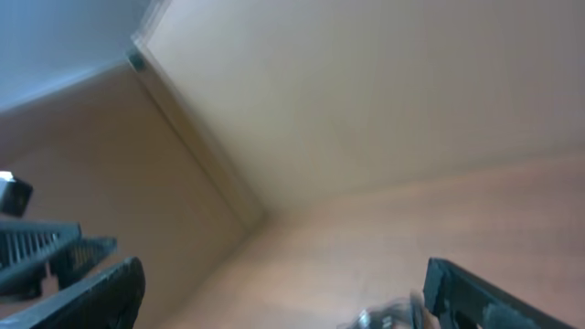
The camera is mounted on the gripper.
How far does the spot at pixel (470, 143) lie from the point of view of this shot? 595 mm
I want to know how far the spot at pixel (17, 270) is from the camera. 250 mm
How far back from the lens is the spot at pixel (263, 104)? 891 mm
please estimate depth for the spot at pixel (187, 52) 967 mm
